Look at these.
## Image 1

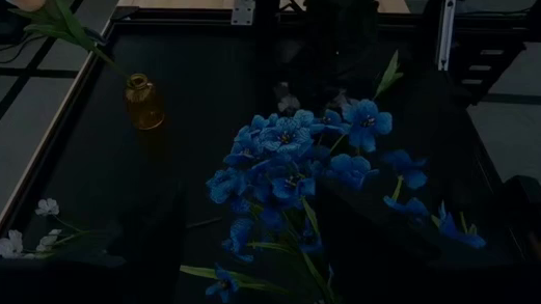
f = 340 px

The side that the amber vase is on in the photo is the left.
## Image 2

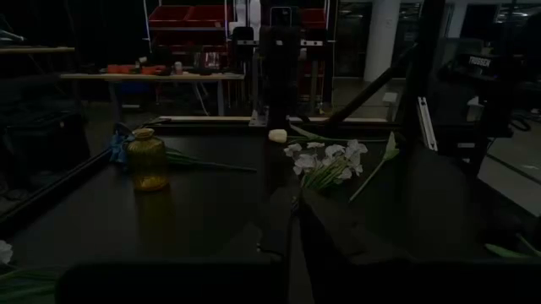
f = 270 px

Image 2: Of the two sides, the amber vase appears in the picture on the left.
